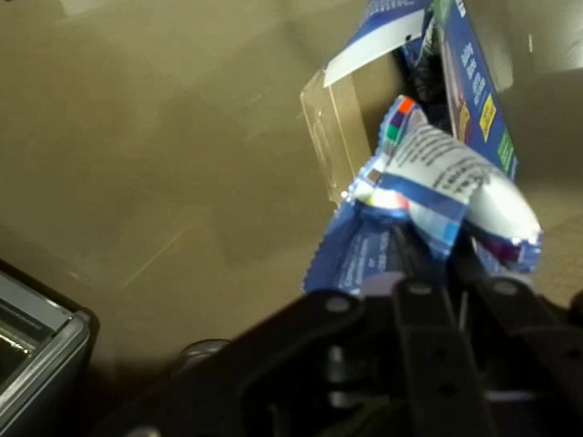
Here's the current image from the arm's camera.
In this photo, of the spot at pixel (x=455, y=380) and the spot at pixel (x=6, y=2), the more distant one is the spot at pixel (x=6, y=2).
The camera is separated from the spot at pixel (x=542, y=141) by 47.4 cm.
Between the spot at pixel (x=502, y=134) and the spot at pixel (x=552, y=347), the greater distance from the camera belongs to the spot at pixel (x=502, y=134).
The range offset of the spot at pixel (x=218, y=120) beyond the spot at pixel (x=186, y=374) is 47.0 cm.
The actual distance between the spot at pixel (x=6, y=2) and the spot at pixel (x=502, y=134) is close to 48.6 cm.
